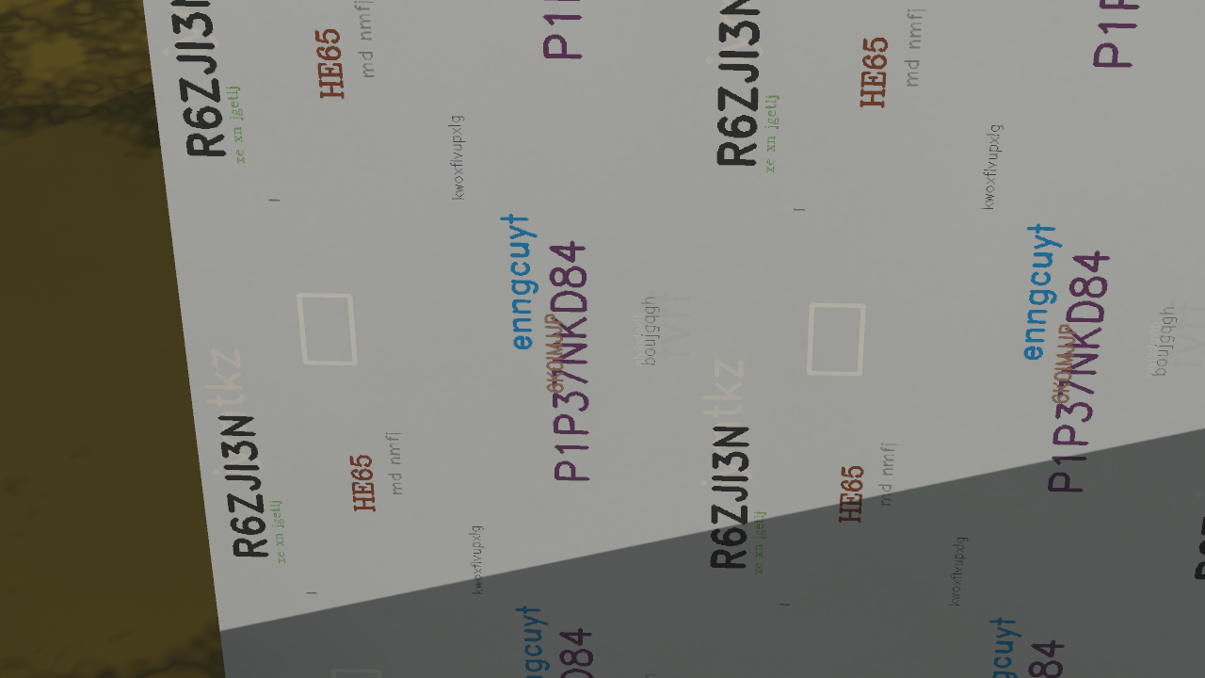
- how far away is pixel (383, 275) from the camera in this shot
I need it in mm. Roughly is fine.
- 309 mm
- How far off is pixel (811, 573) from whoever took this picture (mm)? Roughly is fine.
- 332 mm
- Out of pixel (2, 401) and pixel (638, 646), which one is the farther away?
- pixel (2, 401)
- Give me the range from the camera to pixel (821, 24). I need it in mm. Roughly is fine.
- 288 mm
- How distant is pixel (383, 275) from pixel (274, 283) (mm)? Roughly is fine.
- 12 mm
